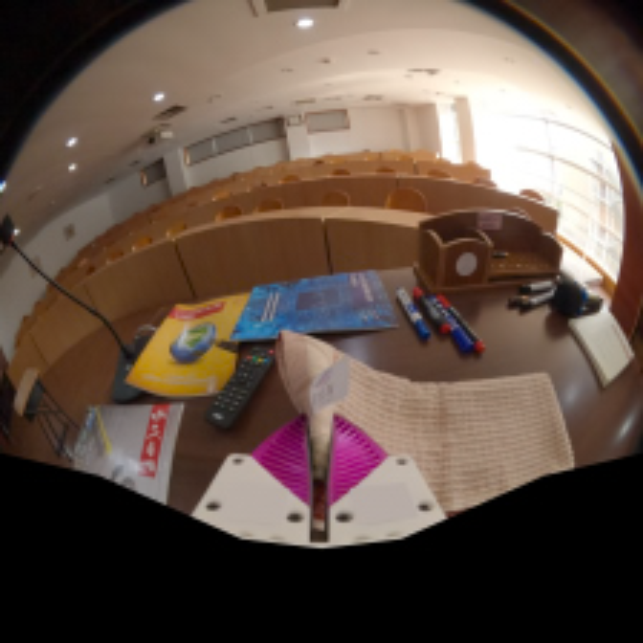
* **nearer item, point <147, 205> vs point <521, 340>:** point <521, 340>
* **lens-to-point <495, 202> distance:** 175 centimeters
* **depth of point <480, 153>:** 346 centimeters
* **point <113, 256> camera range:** 272 centimeters
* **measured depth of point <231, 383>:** 32 centimeters
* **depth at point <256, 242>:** 199 centimeters
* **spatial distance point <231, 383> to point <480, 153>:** 583 centimeters
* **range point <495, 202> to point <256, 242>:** 226 centimeters
